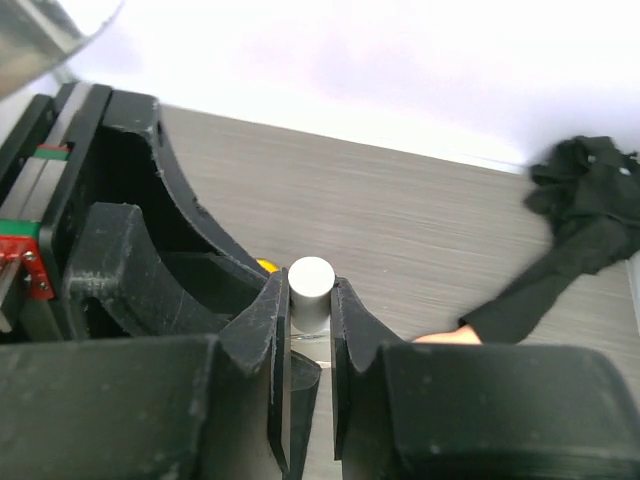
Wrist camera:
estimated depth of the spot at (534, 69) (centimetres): 61.8
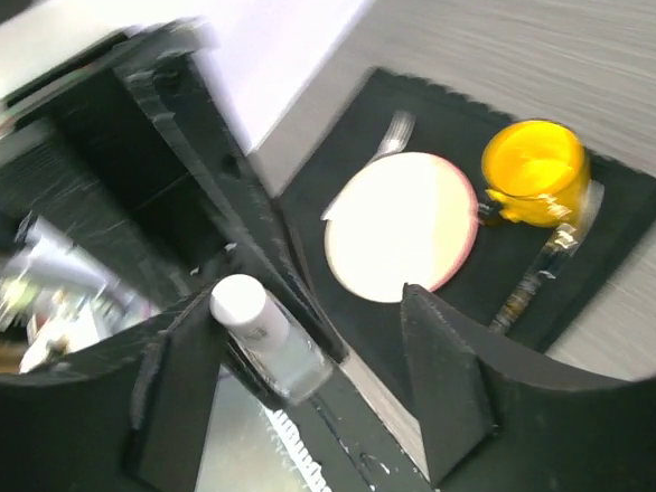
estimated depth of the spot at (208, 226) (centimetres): 19.2
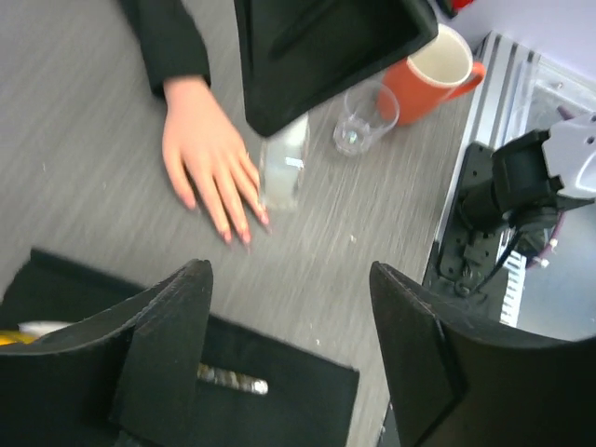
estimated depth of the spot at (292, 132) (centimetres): 15.8
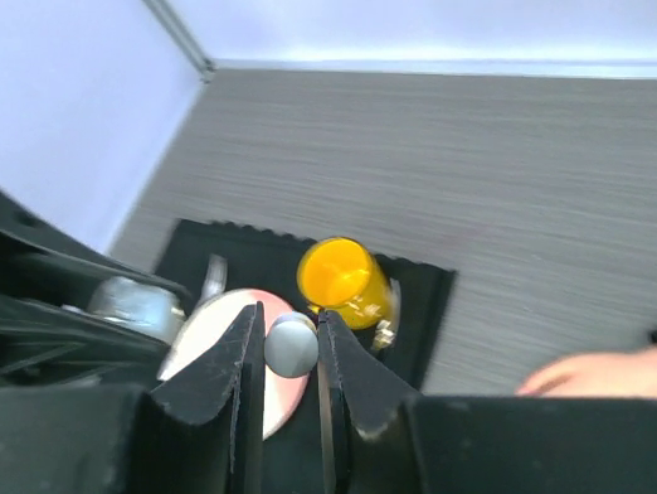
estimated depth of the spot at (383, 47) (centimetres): 81.2
